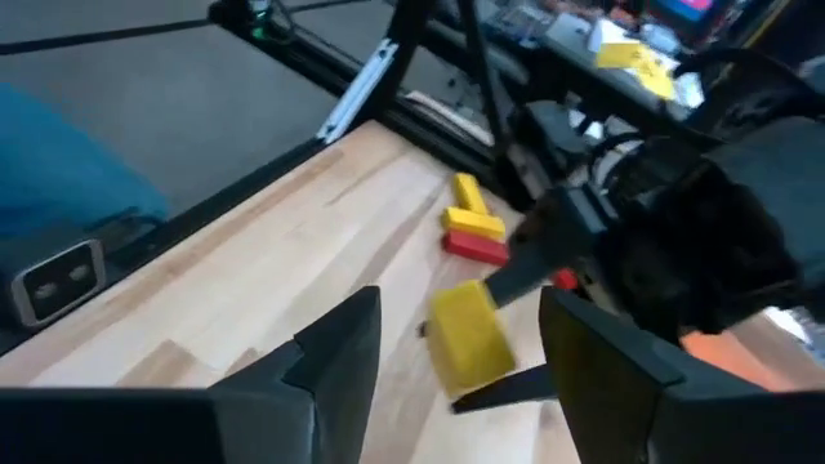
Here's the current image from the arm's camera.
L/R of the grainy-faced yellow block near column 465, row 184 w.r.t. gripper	Right
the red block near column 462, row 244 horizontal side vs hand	Right
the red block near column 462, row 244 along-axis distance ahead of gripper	326mm
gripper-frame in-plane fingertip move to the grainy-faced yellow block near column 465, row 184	Right by 50mm and down by 76mm
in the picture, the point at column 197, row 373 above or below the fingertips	Below
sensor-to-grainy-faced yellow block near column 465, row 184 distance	544mm
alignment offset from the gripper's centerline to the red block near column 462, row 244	Right by 36mm and down by 114mm
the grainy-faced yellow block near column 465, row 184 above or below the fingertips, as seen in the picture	Above
